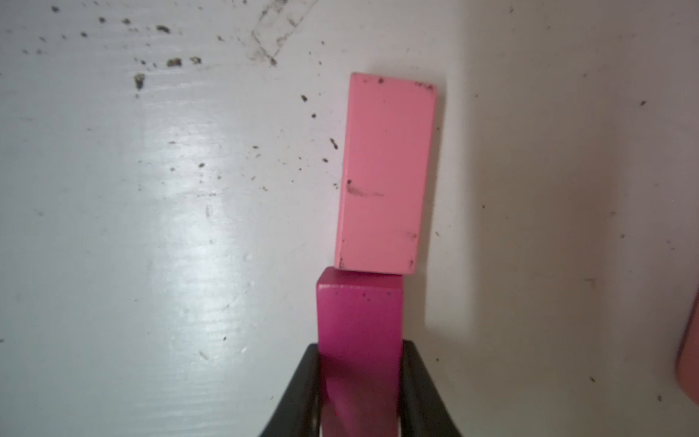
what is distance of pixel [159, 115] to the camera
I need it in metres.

0.089

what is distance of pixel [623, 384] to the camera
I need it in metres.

0.118

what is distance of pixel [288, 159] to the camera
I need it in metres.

0.092

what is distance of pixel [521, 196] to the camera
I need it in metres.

0.101

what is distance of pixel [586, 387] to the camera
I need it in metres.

0.116

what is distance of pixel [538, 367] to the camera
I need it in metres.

0.113

